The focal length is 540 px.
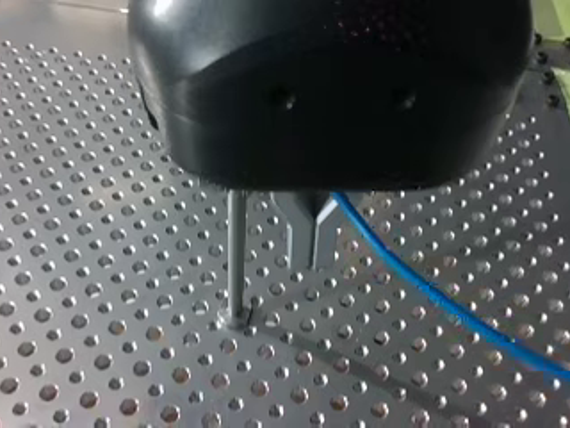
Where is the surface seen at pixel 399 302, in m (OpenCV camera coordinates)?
(0.065, 0.050, 0.308)

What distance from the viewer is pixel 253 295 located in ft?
0.996

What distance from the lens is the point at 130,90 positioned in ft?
1.348

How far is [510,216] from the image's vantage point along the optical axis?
0.358 metres

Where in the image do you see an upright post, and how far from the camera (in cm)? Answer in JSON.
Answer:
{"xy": [236, 259], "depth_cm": 25.2}

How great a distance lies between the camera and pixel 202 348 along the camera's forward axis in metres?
0.280

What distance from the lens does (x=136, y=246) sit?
0.319 m

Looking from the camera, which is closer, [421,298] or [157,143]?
[421,298]

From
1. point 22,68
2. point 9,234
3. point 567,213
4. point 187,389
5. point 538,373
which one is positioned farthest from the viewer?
point 22,68

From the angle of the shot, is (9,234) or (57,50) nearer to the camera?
(9,234)

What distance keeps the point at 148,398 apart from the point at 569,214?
0.287 m

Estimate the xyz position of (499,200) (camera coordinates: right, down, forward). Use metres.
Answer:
(0.143, -0.009, 0.367)

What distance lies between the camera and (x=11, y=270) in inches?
11.87

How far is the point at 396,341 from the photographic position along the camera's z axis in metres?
0.292

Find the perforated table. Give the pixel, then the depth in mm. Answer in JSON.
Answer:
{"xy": [22, 268], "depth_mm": 303}

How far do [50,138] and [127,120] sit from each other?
0.053m

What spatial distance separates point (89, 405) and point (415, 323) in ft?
0.575

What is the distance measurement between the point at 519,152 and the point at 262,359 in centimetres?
24.8

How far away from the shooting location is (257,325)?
291mm
